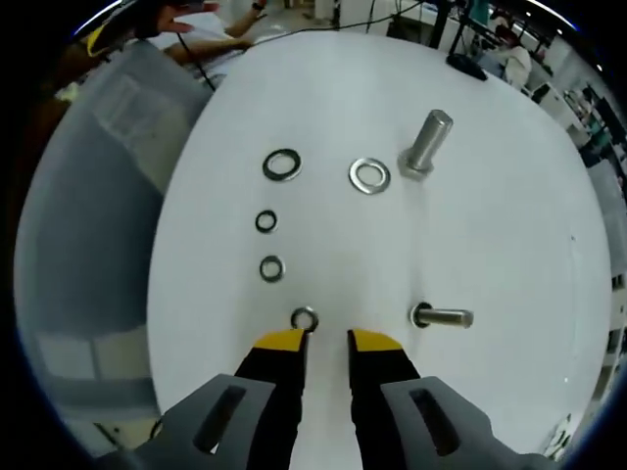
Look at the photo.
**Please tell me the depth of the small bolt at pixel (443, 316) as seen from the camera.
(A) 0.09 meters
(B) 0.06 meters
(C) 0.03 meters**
A

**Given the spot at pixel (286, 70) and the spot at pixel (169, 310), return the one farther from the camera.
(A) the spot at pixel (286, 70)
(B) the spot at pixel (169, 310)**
A

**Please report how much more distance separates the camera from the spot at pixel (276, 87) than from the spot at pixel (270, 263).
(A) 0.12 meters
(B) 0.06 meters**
B

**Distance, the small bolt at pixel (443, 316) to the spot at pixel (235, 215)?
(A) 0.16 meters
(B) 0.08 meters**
A

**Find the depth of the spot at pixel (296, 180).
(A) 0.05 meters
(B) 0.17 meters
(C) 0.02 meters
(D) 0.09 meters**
B

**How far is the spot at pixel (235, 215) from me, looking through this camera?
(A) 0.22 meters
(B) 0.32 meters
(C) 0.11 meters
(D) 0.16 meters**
D

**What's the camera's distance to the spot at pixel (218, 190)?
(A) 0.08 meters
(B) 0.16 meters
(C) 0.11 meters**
B

